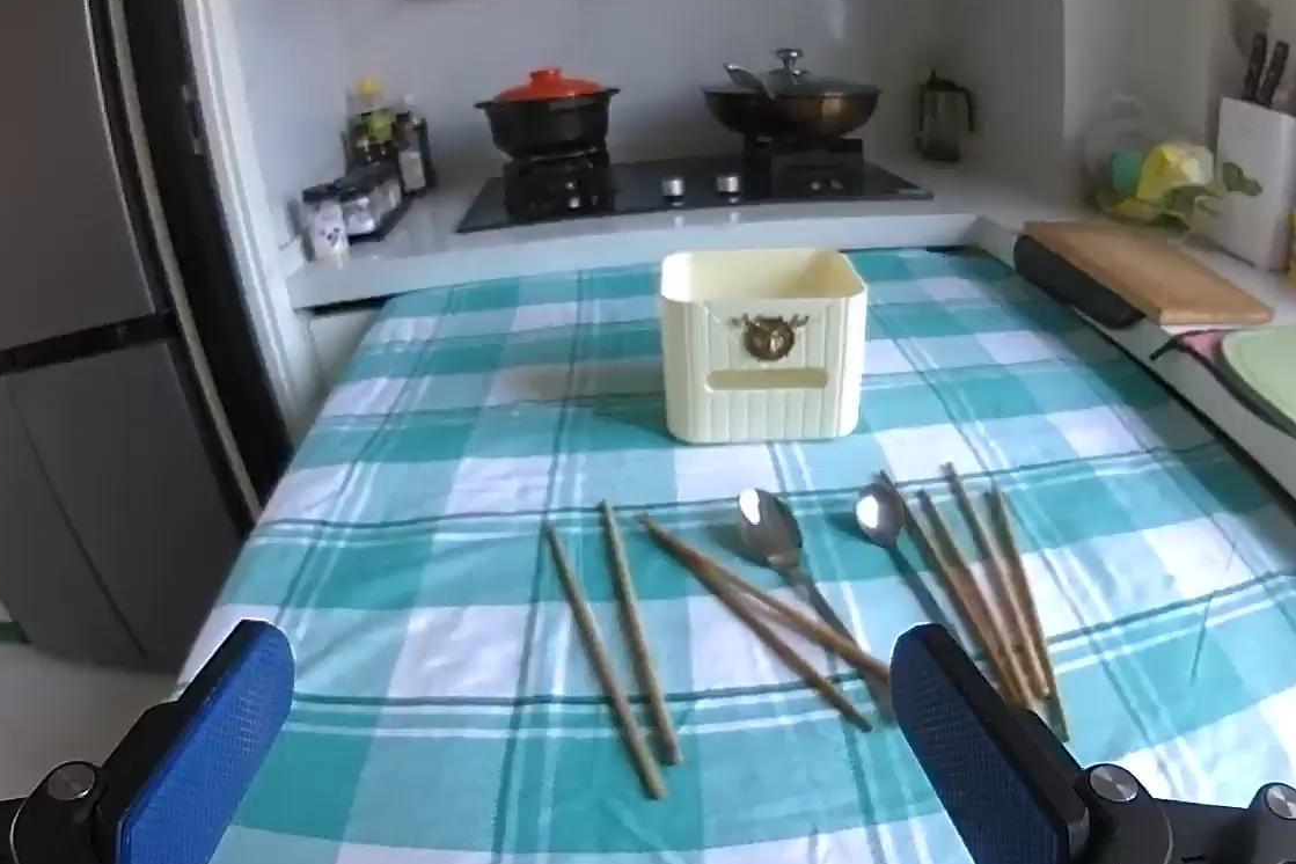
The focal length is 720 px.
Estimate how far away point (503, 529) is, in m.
0.515
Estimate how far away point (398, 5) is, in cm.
126.7
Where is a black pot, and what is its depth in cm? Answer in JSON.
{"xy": [557, 115], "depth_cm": 109.3}
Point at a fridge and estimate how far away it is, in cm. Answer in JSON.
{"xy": [101, 439], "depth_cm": 102.5}
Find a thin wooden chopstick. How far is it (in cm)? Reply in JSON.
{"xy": [577, 597], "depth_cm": 44.4}
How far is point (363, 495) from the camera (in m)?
0.571
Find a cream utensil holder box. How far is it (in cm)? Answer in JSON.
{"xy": [763, 330], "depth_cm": 52.5}
